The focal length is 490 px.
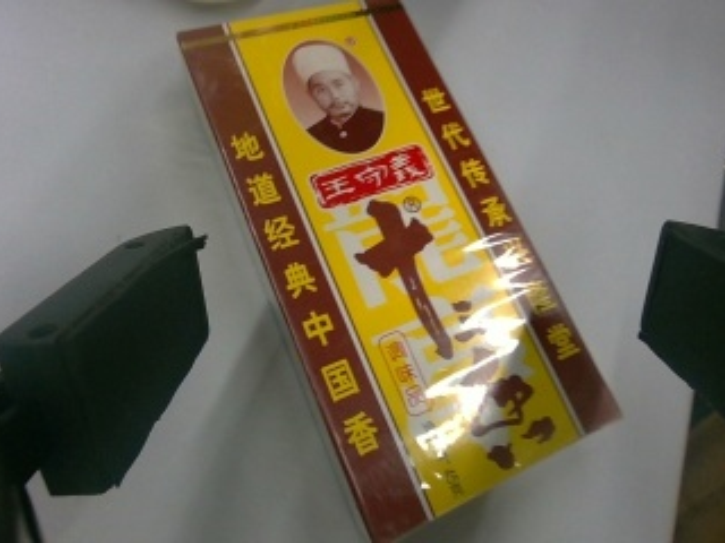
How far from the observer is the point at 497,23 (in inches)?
6.62

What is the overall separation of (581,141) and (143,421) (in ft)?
0.483

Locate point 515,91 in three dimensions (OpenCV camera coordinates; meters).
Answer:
(0.051, -0.059, 0.159)

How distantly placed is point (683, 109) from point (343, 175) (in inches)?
5.45

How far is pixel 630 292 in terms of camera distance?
13.9 cm

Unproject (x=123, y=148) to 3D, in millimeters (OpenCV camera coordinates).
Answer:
(-61, -32, 131)

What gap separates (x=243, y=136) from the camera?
0.110m

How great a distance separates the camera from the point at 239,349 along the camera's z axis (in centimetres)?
11.7

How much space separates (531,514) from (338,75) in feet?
0.376

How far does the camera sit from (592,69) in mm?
168

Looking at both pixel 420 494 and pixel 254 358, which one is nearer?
pixel 420 494

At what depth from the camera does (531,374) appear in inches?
3.95

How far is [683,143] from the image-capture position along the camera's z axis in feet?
0.535

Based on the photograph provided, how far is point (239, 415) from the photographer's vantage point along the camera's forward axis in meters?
0.112

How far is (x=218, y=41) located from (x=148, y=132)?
32mm

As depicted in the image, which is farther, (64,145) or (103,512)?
(64,145)

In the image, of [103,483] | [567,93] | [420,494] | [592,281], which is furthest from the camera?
[567,93]

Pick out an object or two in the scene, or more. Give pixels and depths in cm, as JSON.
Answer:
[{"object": "yellow-and-red spice box", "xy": [395, 265], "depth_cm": 10.4}]
